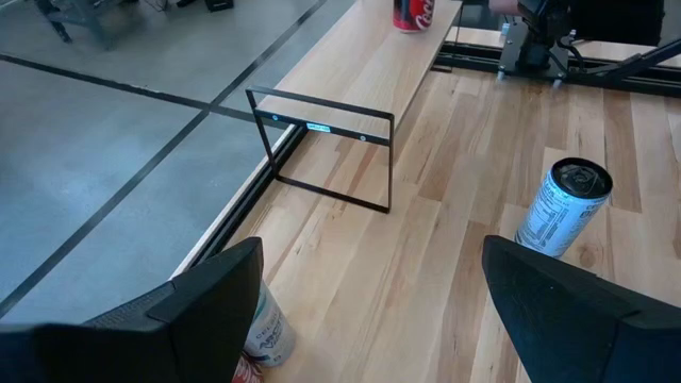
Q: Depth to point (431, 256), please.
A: 46.9 centimetres
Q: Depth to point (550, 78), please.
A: 67.1 centimetres
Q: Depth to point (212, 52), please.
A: 264.2 centimetres
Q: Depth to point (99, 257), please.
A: 152.2 centimetres
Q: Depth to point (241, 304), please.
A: 8.9 centimetres
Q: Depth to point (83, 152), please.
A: 199.7 centimetres
